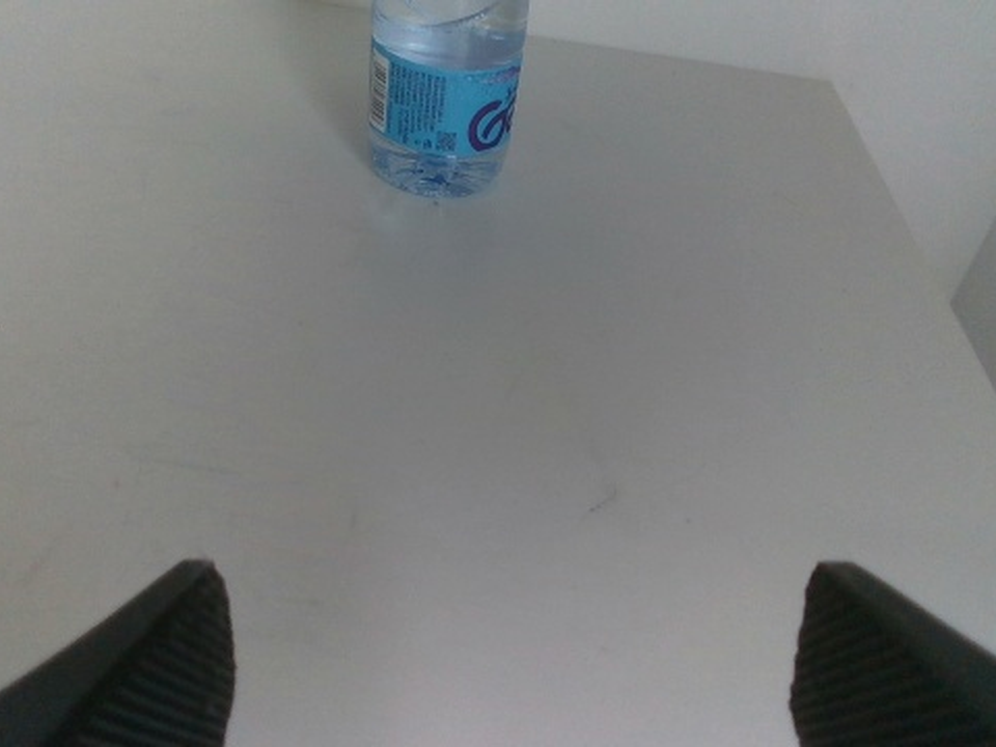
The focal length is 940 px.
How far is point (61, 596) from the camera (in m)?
0.252
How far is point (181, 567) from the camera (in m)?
0.113
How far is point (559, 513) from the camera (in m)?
0.298
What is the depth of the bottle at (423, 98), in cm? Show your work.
Physical size ~ 6.3 cm
Opposite edges: (370, 98), (515, 98)
Apparent size = 515 - 370 = 145 px
Distance = focal length * physical size / apparent size = 940 * 6.3 / 145 = 40.8 cm
